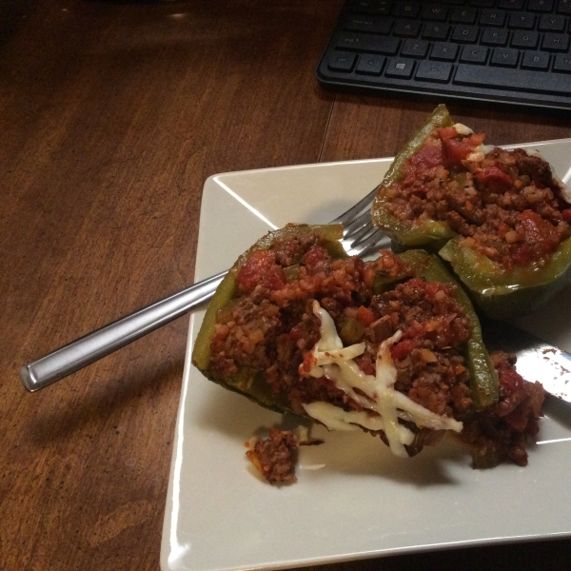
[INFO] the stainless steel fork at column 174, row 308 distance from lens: 40 cm.
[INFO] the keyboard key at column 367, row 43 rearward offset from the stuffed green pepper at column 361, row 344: 19 cm.
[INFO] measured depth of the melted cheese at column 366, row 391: 34 cm.
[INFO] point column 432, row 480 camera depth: 35 cm.
